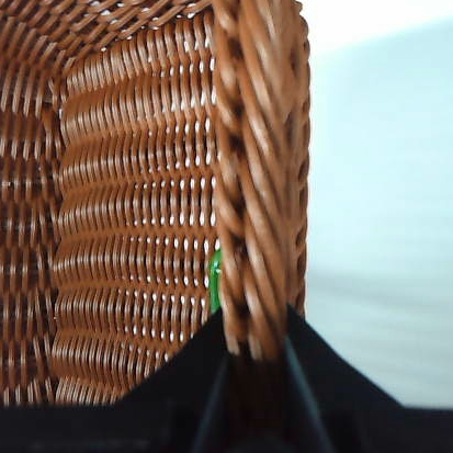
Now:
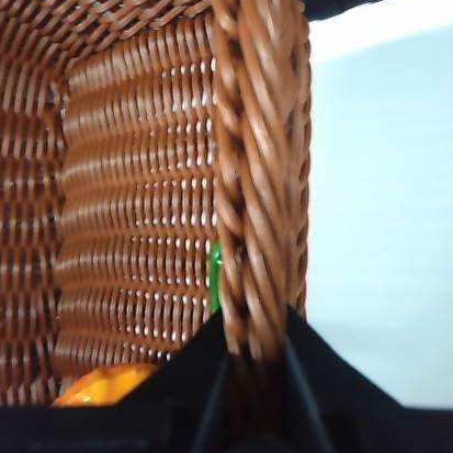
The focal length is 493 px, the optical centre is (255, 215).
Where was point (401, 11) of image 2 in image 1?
out of view
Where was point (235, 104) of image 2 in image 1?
moved
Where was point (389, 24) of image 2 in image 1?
out of view
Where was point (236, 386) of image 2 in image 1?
on the gripper
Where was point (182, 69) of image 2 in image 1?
moved
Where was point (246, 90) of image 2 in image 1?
moved
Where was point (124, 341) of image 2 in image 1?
moved
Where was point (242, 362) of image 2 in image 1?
on the gripper
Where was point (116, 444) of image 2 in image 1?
on the gripper
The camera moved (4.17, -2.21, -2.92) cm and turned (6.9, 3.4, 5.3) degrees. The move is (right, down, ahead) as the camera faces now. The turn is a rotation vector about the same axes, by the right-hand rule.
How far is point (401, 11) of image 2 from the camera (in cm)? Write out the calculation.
Match in image 1: out of view, so can't triangulate
Estimated depth ≈ 36.7 cm
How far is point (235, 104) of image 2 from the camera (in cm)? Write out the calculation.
Match in image 1: it moved, so can't triangulate
Estimated depth ≈ 10.8 cm
